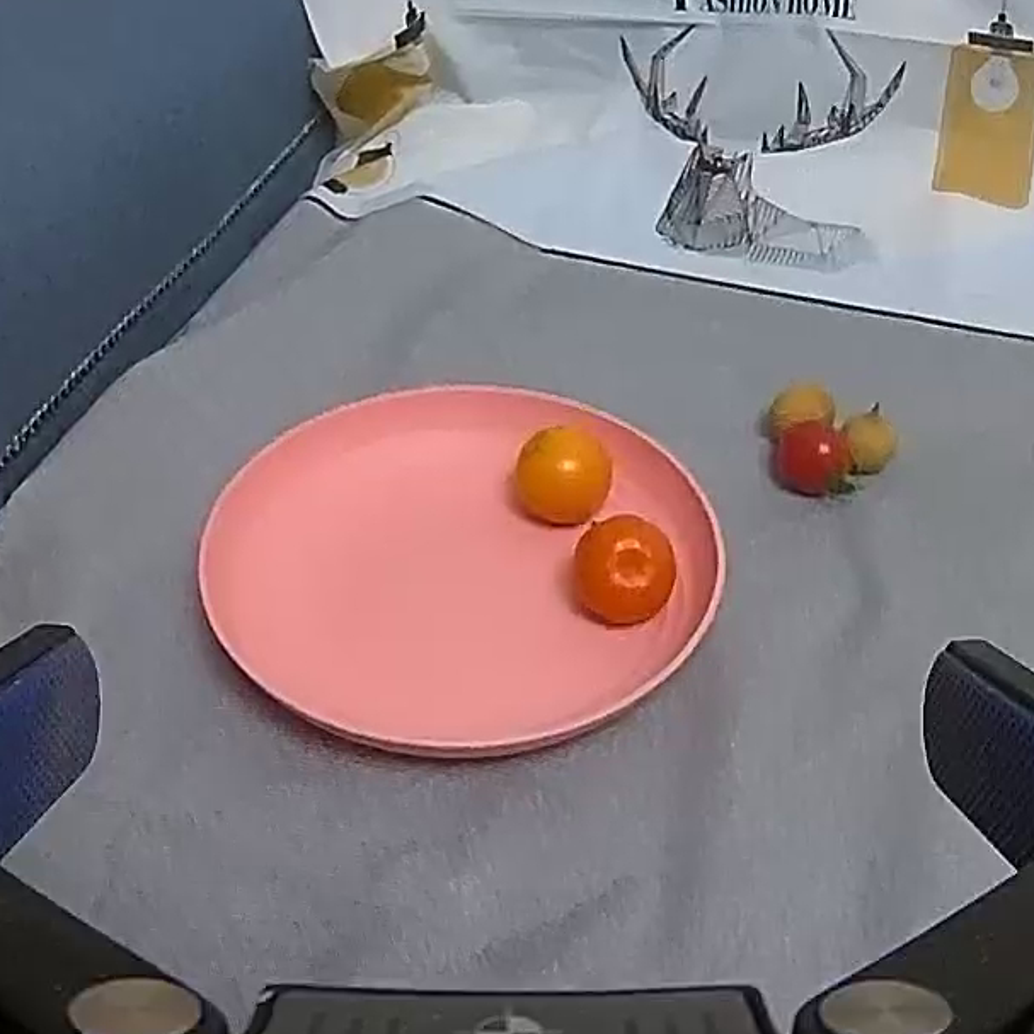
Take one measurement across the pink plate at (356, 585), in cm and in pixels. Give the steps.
Actual span ≈ 19.9 cm
Opposite edges: (198, 572), (724, 572)
Span in pixels = 724 - 198 = 526 px
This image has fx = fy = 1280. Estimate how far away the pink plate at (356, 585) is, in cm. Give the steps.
Distance = focal length × actual span / span in pixels = 1280 × 19.9 / 526 = 48.4 cm
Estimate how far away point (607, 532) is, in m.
0.47
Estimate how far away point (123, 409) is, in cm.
55.5
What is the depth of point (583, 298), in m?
0.67
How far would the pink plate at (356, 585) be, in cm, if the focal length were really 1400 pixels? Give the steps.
Distance = focal length × actual span / span in pixels = 1400 × 19.9 / 526 = 53.0 cm
